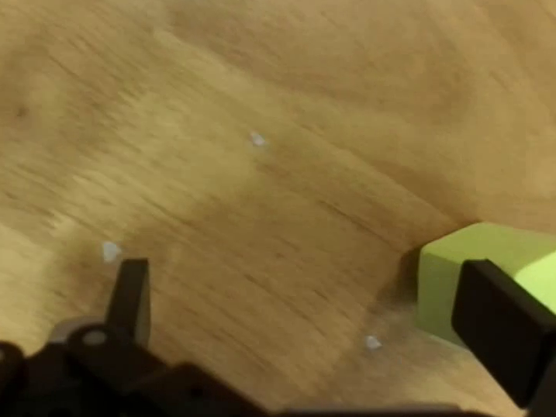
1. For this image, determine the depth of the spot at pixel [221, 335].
~18.5 centimeters
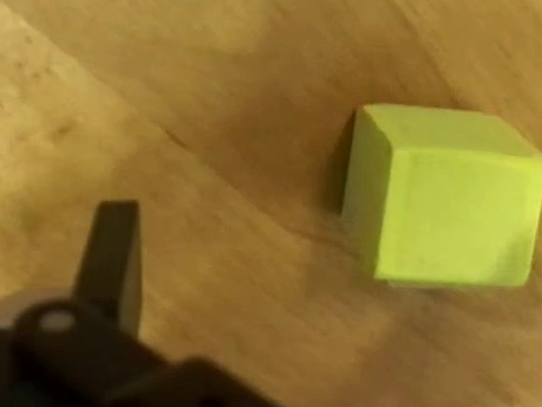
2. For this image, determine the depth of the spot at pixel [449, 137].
~17.7 centimeters
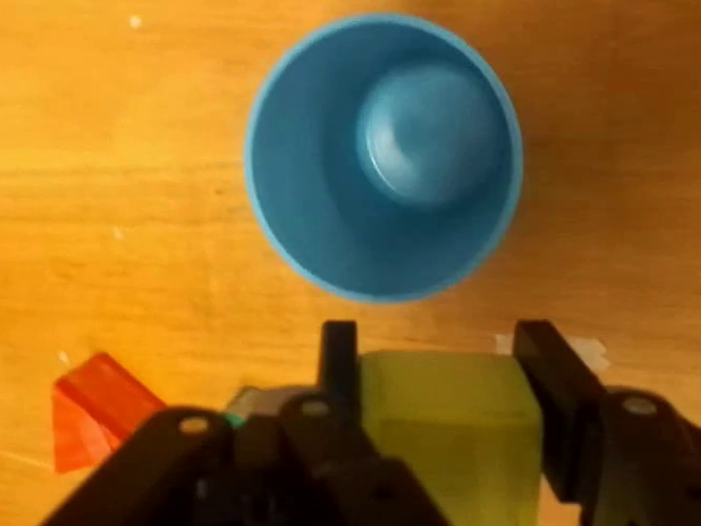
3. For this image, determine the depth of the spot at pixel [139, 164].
~34.1 centimeters
